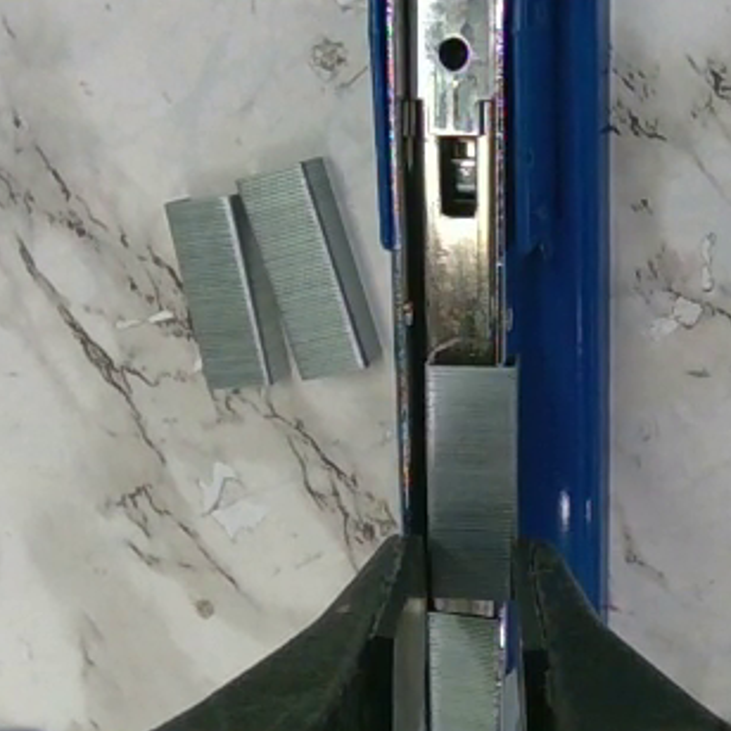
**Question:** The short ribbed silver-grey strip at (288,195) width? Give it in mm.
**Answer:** It measures about 14 mm.

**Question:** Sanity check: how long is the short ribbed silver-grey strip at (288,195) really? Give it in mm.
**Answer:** 34 mm end to end.

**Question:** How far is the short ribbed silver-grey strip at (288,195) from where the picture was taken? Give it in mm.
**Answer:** 165 mm from the camera.

